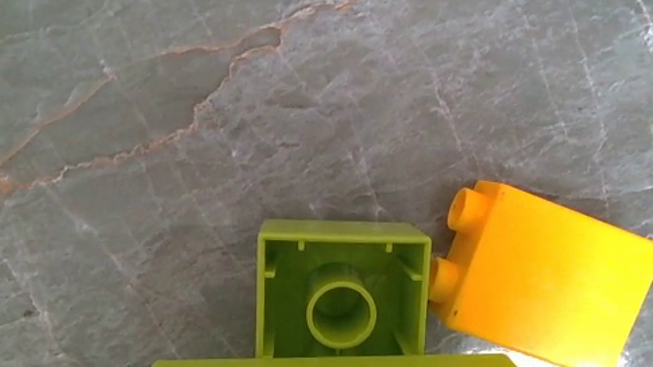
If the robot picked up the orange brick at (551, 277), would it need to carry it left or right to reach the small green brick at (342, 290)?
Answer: left
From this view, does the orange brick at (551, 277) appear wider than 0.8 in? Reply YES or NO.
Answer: YES.
